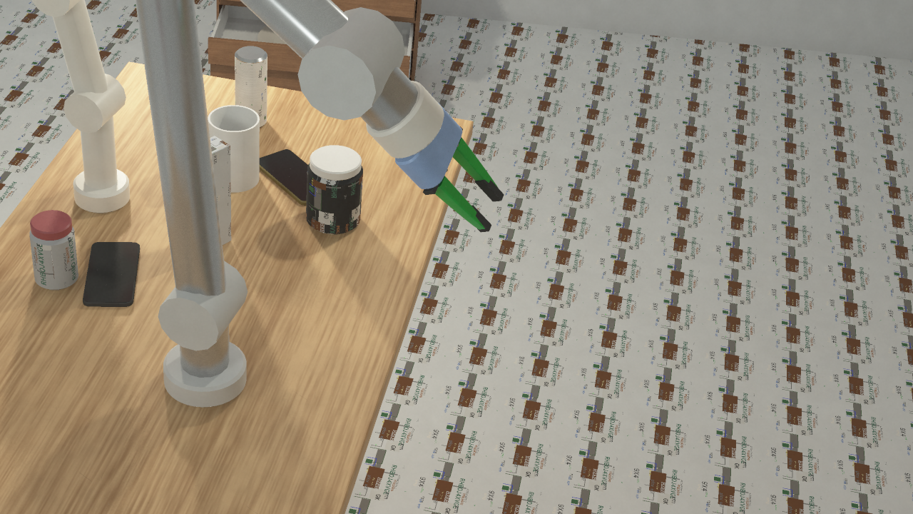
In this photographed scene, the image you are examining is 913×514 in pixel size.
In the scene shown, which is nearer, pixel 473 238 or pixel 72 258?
pixel 72 258

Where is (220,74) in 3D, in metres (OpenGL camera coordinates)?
(-0.675, 0.520, -4.044)

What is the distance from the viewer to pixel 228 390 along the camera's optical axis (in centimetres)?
184.0

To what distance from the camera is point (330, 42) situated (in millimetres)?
1384

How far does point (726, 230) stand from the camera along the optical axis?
3.89 metres

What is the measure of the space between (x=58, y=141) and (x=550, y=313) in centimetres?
148.2

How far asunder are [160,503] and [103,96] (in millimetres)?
656

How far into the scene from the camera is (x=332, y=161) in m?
2.12

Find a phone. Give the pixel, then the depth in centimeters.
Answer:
[287, 173], 227.6 centimeters

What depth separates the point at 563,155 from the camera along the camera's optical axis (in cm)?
412.4

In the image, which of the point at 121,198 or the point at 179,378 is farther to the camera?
the point at 121,198

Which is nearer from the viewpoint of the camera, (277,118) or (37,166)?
(277,118)

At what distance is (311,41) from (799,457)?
211.9 centimetres

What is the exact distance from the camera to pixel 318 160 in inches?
83.43

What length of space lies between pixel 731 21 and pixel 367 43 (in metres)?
3.53

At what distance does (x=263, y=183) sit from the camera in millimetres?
2261

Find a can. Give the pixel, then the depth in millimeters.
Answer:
[252, 80], 2323 millimeters

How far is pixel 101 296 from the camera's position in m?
1.99

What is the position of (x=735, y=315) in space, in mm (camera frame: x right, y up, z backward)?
(708, -149, -3592)
